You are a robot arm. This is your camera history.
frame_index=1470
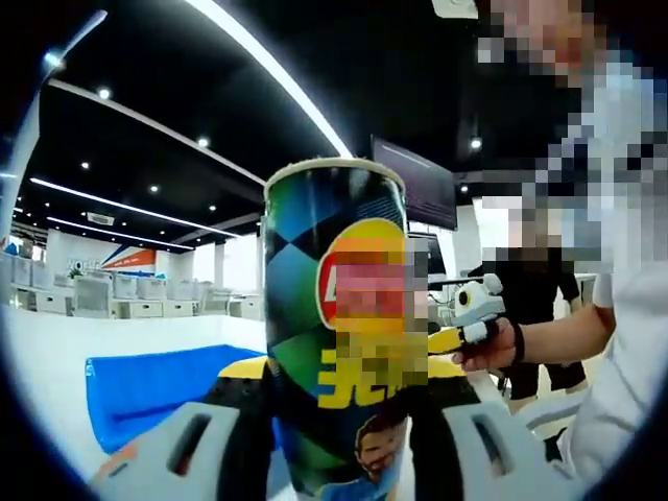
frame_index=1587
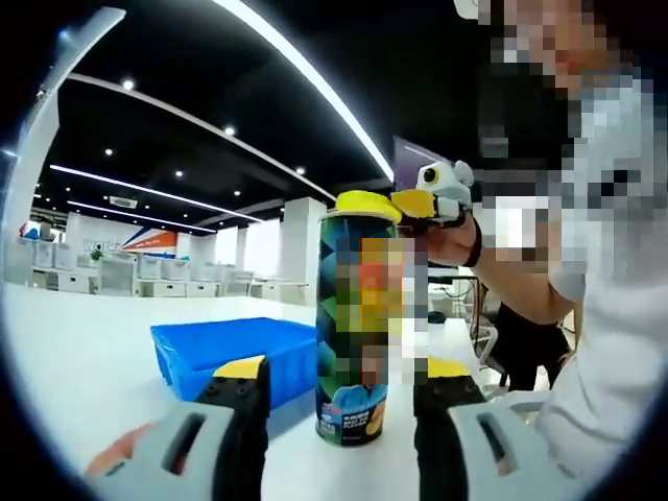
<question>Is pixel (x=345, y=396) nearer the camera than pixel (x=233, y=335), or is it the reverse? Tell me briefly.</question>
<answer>Pixel (x=345, y=396) is in front.</answer>
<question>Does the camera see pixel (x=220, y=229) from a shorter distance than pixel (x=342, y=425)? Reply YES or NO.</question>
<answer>NO.</answer>
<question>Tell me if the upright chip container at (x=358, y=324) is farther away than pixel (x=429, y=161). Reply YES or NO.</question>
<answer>NO.</answer>
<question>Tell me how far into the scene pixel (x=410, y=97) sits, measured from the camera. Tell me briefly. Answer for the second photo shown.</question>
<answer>Its depth is about 1.95 meters.</answer>
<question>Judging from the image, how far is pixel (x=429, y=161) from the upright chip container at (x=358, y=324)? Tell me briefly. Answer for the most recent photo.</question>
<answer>Close to 1.06 meters.</answer>
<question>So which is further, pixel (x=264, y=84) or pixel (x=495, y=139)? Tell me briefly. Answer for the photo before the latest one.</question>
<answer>Pixel (x=495, y=139) is further.</answer>
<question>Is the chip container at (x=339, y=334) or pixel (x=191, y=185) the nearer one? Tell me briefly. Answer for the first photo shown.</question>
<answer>The chip container at (x=339, y=334) sits closer.</answer>
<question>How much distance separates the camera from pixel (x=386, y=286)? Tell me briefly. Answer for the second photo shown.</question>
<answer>Somewhere near 0.15 meters.</answer>
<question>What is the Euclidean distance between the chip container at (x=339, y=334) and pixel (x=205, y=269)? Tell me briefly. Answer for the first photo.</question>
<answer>Around 6.93 meters, point to point.</answer>
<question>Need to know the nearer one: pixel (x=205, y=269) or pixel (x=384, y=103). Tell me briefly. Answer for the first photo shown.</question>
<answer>Pixel (x=384, y=103), it seems.</answer>
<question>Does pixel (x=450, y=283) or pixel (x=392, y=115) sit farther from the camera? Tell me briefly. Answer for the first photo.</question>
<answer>Farther: pixel (x=392, y=115)</answer>
